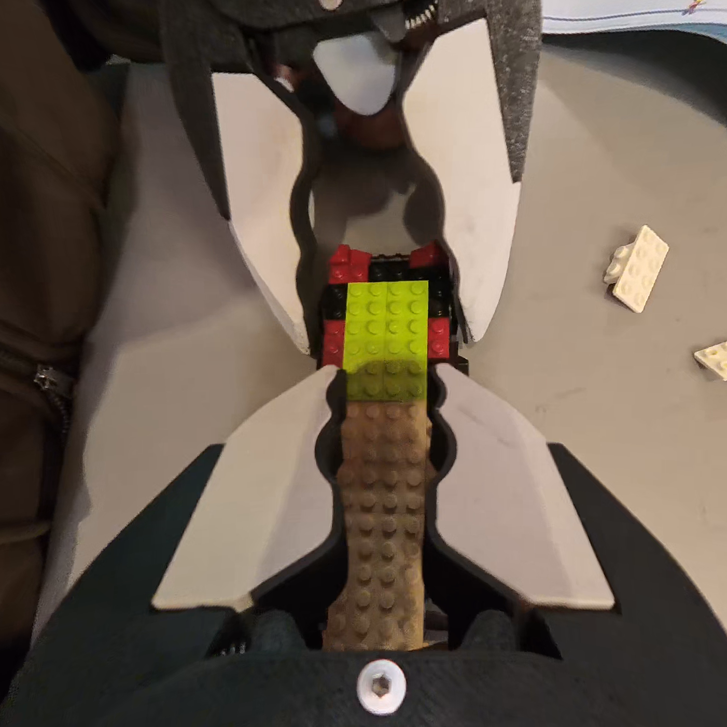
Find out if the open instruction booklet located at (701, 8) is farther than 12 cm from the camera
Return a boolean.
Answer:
true
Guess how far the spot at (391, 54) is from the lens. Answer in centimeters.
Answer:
around 13.9 cm
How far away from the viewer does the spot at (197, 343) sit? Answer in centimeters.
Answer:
around 20.6 cm
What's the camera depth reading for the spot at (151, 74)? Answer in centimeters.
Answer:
around 26.8 cm
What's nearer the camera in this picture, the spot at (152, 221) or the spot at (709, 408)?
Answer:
the spot at (709, 408)
